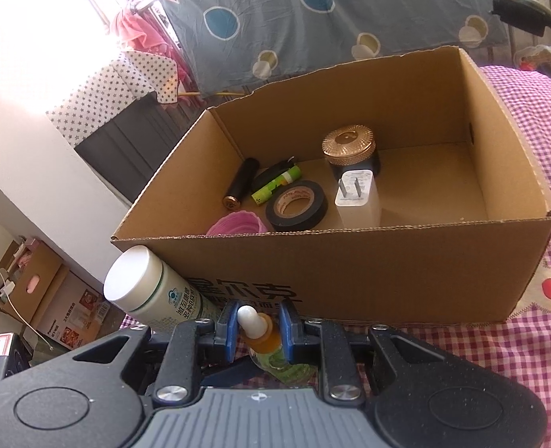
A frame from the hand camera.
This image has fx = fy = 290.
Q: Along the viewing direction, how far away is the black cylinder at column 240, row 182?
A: About 36.6 cm.
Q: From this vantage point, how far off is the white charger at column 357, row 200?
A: About 22.2 cm.
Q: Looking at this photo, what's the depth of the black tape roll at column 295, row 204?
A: About 31.8 cm.
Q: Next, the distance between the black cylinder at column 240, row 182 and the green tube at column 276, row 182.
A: About 5.2 cm.
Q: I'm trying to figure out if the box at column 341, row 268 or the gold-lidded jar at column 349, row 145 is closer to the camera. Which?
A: The box.
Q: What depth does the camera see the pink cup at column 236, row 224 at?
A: About 32.0 cm.
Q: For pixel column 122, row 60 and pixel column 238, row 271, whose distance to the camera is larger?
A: Pixel column 122, row 60.
